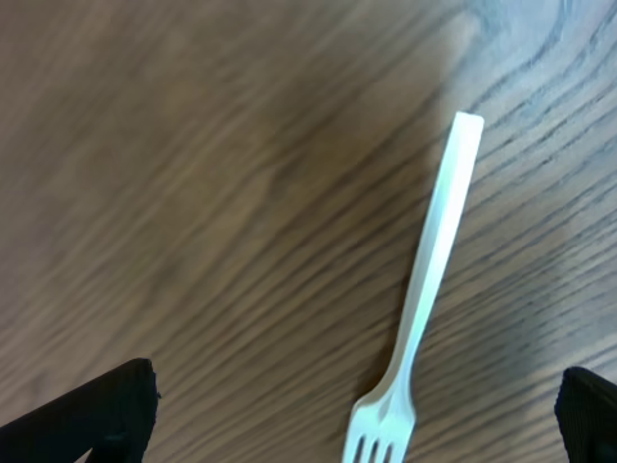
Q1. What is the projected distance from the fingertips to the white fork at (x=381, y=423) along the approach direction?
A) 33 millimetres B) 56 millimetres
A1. B) 56 millimetres

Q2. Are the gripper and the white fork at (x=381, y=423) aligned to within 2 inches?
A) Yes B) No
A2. B) No

